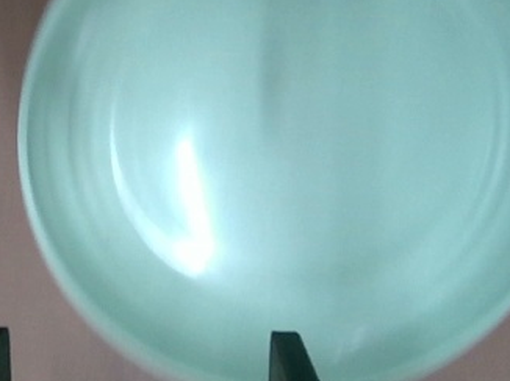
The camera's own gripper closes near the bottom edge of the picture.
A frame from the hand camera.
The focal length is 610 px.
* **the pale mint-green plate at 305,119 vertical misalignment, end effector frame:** Up: 67 mm
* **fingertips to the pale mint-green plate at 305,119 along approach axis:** 76 mm
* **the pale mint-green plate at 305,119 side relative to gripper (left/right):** Right
